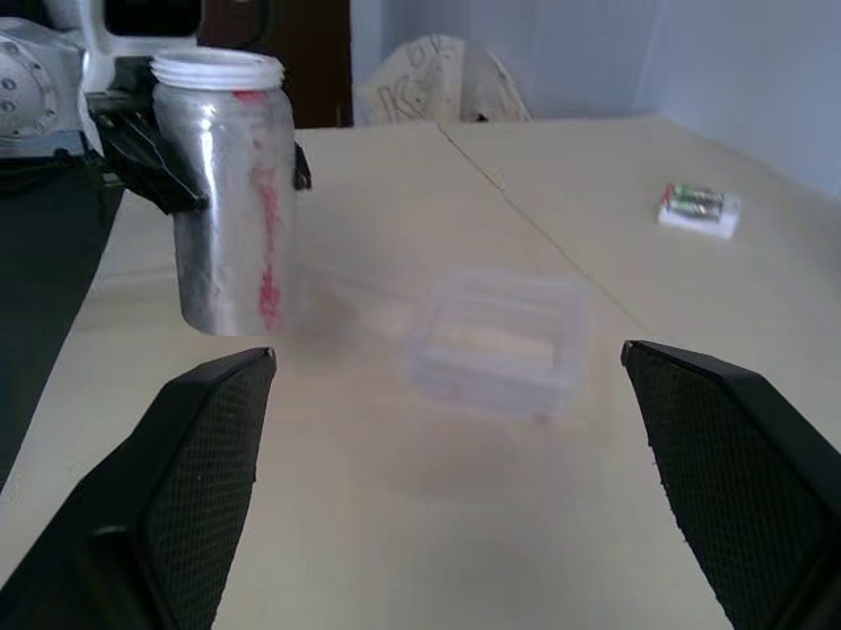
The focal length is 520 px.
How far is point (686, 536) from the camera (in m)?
0.080
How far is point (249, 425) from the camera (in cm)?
8.8
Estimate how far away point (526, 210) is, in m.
0.553
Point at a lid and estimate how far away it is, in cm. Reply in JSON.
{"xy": [193, 68], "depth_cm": 19.1}
